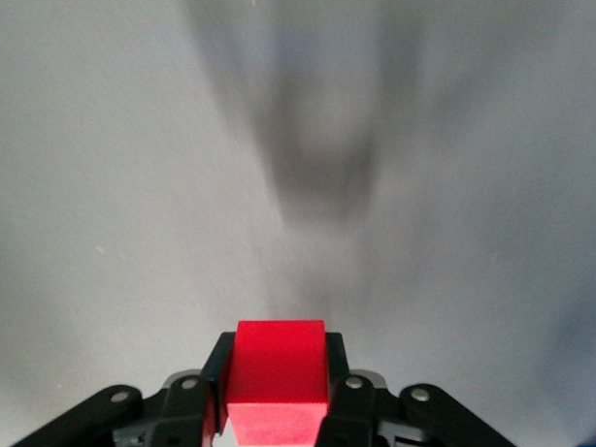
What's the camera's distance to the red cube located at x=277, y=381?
0.124 metres
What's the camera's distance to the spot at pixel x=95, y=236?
0.208 metres
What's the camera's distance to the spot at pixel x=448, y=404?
0.104 metres
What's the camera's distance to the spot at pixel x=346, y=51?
0.147 metres
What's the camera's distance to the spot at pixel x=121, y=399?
0.109 metres
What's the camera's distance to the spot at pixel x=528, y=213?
0.188 metres
